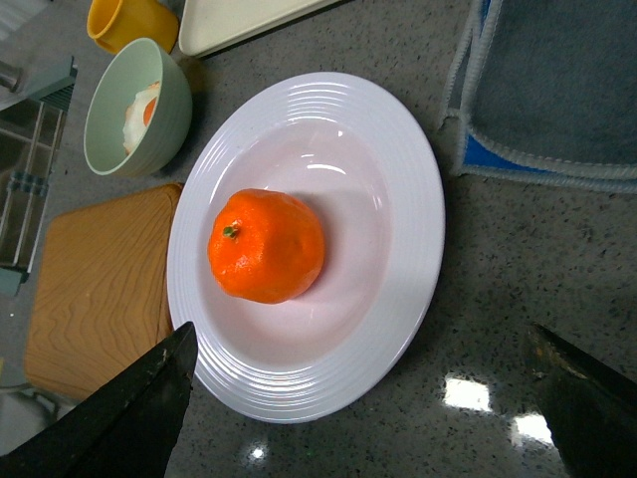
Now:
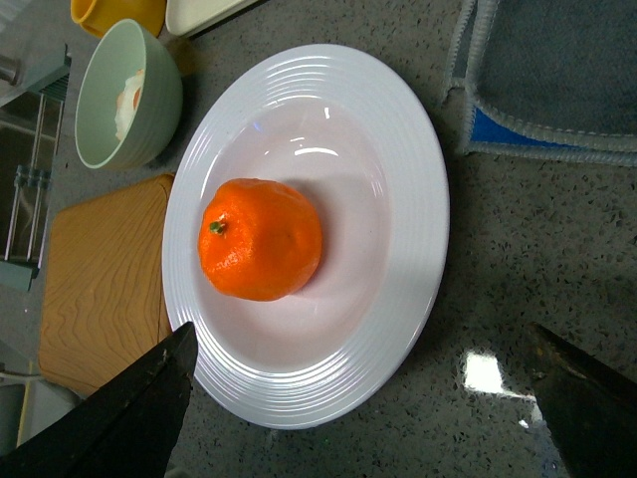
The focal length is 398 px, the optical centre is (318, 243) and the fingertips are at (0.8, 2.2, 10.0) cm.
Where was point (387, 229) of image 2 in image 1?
[387, 240]
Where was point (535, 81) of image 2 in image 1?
[520, 114]
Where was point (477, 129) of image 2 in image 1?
[469, 154]
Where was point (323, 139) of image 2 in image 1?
[330, 157]
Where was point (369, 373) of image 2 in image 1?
[367, 370]
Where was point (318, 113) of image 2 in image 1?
[326, 133]
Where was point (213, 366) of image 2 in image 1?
[214, 364]
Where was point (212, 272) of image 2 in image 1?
[222, 274]
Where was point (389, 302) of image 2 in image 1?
[387, 305]
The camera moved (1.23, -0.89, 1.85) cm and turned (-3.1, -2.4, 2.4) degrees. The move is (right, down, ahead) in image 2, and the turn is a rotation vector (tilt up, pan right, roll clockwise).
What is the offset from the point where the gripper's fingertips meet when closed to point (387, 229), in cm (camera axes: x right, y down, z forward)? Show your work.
Match in image 1: (387, 240)
Lens distortion: small
Without the rotation = (387, 240) rotated by (3.1, 2.4, -2.4) degrees = (404, 215)
Parallax in x = 404 − 387 = 17 px
Pixels from centre = 404 − 318 = 86 px
Depth = (focal length × move right − pixels from centre × move ahead) ÷ parallax = (398 × 1.23 − 86 × 1.85) ÷ 17 = (489.54 − 159.1) ÷ 17 = 330.44 ÷ 17 = 19.4 cm
Right of the camera = (x − centre x) × depth ÷ focal length = (387 − 318) × 19.4 ÷ 398 = 3.4 cm
Down from the camera = (y − centre y) × depth ÷ focal length = (229 − 243) × 19.4 ÷ 398 = -0.7 cm
Offset = (right, down, depth) − fingertips = (3.4, -0.7, 19.4) − (0.8, 2.2, 10.0) = (2.6, -2.9, 9.4) cm
Between the fingers? no
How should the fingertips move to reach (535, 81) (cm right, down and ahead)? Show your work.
Match in image 1: (520, 114)
Lens distortion: small
Without the rotation = (520, 114) rotated by (3.1, 2.4, -2.4) degrees = (539, 77)
Parallax in x = 539 − 535 = 4 px, too small to triangulate
Estimated depth ≈ 16.7 cm
Right of the camera = (x − centre x) × depth ÷ focal length = (535 − 318) × 16.7 ÷ 398 = 9.1 cm
Down from the camera = (y − centre y) × depth ÷ focal length = (81 − 243) × 16.7 ÷ 398 = -6.8 cm
Offset = (right, down, depth) − fingertips = (9.1, -6.8, 16.7) − (0.8, 2.2, 10.0) = (8.3, -9.0, 6.7) cm
Between the fingers? no
